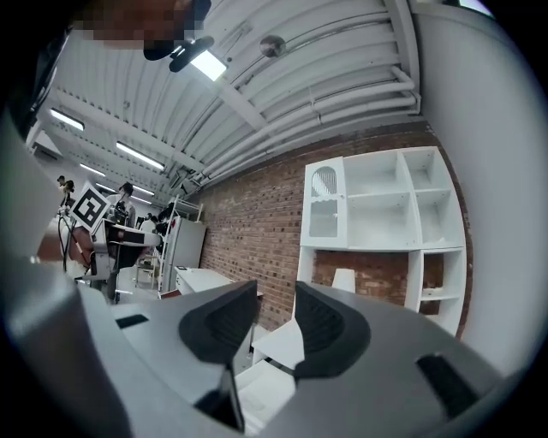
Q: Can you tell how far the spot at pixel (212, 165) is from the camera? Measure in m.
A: Depth: 2.117 metres.
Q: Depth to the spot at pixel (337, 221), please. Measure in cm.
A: The camera is 74.2 centimetres from the spot at pixel (337, 221).
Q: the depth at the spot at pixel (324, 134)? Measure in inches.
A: The depth is 53.5 inches.
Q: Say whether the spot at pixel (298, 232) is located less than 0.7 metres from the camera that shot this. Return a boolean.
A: false
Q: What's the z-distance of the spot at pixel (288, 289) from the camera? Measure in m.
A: 1.132 metres, roughly.
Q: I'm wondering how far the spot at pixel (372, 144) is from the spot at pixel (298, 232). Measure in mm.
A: About 1187 millimetres, straight-line.
